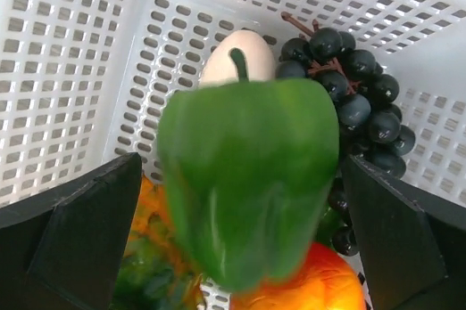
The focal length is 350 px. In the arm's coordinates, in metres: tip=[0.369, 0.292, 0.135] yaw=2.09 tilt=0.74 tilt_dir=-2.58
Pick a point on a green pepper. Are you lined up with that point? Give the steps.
Green pepper: pixel (248, 149)
Spot straight below the gripper: (240, 164)
Offset right in the picture ≈ 0.004 m
Offset up in the picture ≈ 0.009 m
Picture right, in the arm's axes = (cos(yaw), sin(yaw)) = (cos(2.09), sin(2.09)) = (-0.496, 0.868)
Picture up, in the arm's axes = (-sin(yaw), cos(yaw)) = (-0.868, -0.496)
Move = offset right × picture right + offset up × picture up = 0.004 × (-0.496, 0.868) + 0.009 × (-0.868, -0.496) = (-0.010, -0.001) m
Goal = tip + move = (0.369, 0.292) + (-0.010, -0.001) = (0.359, 0.291) m
Length of the move = √((-0.010)² + (-0.001)²) = 0.010 m
Lined up (within 0.02 m)? 0.010 < 0.02, so yes
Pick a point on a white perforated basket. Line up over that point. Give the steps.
White perforated basket: pixel (95, 12)
Spot straight below the gripper: (240, 164)
Offset right in the picture ≈ -0.093 m
Offset up in the picture ≈ 0.076 m
Picture right, in the arm's axes = (cos(yaw), sin(yaw)) = (cos(2.09), sin(2.09)) = (-0.496, 0.868)
Picture up, in the arm's axes = (-sin(yaw), cos(yaw)) = (-0.868, -0.496)
Move = offset right × picture right + offset up × picture up = -0.093 × (-0.496, 0.868) + 0.076 × (-0.868, -0.496) = (-0.020, -0.118) m
Goal = tip + move = (0.369, 0.292) + (-0.020, -0.118) = (0.349, 0.174) m
Length of the move = √((-0.020)² + (-0.118)²) = 0.120 m
Already lined up (within 0.02 m)? 0.120 ≥ 0.02, so no
